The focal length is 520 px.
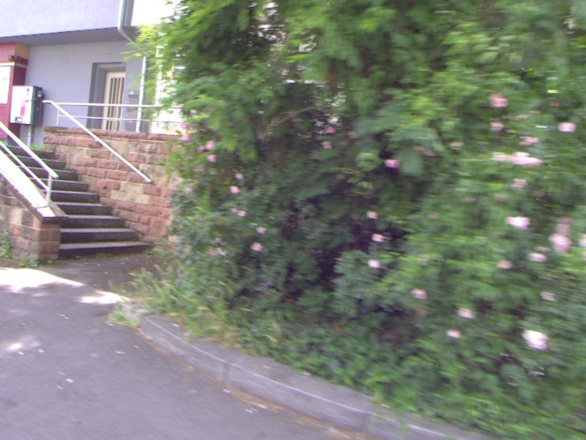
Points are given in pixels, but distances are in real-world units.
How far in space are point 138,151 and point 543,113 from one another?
655 centimetres

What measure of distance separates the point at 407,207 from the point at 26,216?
5.20 m

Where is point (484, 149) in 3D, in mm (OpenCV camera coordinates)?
(1048, -374, 2877)

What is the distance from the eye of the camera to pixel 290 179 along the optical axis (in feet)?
12.3

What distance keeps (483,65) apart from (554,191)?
0.85 m

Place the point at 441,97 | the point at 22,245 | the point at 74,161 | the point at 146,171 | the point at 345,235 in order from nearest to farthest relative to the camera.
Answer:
the point at 441,97 → the point at 345,235 → the point at 22,245 → the point at 146,171 → the point at 74,161

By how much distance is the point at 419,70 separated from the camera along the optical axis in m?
3.04

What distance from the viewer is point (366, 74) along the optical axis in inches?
130

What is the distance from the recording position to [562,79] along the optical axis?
3057 millimetres

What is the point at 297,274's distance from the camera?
4144 millimetres

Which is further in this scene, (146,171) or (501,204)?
(146,171)

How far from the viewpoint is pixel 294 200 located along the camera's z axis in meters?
3.75

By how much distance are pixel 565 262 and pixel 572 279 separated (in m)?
0.09

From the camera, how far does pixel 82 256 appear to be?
7025mm

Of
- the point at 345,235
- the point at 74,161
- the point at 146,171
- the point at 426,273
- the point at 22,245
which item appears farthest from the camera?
the point at 74,161

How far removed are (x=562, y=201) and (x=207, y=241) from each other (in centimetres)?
217

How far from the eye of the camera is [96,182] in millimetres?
8852

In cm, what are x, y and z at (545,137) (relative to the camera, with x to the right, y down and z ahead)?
(141, -44, 294)

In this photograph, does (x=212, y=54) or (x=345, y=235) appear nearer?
(x=345, y=235)

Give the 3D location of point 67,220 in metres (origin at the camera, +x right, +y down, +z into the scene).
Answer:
(-2.90, 0.00, 6.57)

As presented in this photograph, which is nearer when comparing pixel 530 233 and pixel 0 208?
pixel 530 233

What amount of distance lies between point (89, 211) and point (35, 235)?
1900 mm

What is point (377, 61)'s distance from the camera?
10.4 feet
